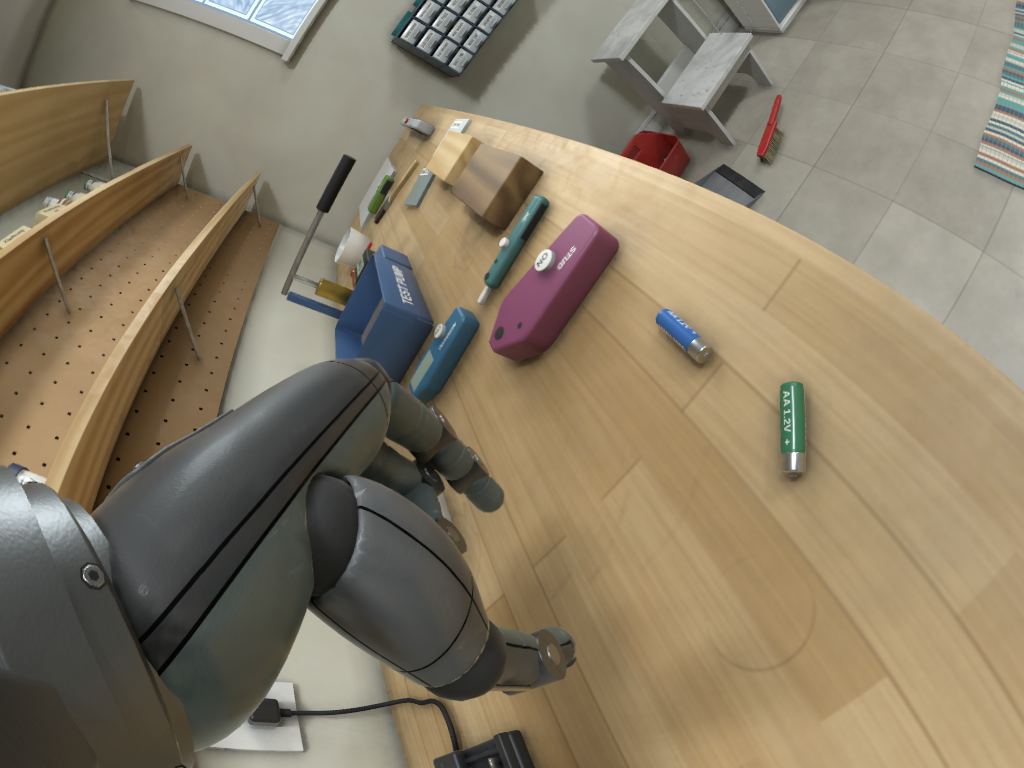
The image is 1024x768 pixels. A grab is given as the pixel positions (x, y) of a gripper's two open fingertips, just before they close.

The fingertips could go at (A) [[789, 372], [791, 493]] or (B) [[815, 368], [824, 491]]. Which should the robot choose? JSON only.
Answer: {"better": "A", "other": "slips"}

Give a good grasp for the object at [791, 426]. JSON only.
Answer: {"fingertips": [[767, 433], [826, 427]]}

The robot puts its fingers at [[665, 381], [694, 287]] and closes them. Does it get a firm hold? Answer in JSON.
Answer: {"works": true}

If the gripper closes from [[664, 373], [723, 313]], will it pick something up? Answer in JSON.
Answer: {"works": true}

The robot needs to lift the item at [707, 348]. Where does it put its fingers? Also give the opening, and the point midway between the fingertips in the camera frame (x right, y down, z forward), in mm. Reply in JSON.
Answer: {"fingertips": [[671, 358], [703, 316]], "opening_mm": 36, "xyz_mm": [117, -31, 284]}

